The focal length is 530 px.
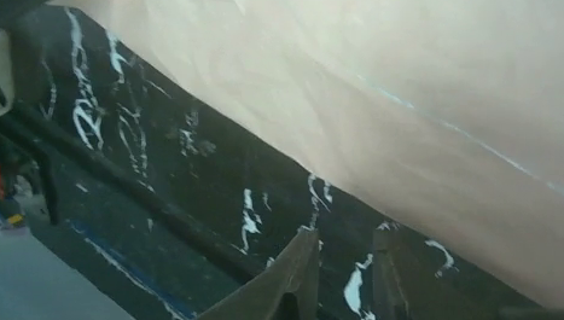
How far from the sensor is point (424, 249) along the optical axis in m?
0.192

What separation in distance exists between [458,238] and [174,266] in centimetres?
21.3

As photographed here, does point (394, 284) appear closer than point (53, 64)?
Yes

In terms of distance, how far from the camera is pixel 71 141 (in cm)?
36.2

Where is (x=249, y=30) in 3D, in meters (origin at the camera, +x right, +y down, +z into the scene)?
(-0.012, -0.049, 0.205)

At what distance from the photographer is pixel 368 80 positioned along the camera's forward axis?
176 millimetres

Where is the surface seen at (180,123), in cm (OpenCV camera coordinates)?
(-4.9, -1.8, 26.8)

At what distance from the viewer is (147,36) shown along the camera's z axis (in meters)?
0.249

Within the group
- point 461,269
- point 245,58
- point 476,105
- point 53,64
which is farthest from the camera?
point 53,64

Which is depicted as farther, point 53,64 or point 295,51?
point 53,64

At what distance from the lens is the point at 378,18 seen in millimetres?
163

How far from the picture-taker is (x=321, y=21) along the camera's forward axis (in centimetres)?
18.0

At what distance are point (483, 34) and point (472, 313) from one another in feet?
0.292

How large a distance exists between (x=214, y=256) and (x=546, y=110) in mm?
213

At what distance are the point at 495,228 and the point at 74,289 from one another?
0.420 metres

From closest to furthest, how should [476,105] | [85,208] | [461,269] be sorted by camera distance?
[476,105], [461,269], [85,208]

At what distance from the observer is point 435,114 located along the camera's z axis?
16.3 cm

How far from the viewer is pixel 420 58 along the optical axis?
15.8cm

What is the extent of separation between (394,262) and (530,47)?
7.2cm

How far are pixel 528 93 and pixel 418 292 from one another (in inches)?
3.08

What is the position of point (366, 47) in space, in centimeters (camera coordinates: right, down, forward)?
(2.8, -3.7, 17.1)

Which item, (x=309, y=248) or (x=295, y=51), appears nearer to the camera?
(x=309, y=248)

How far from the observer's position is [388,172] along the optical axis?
0.610 ft
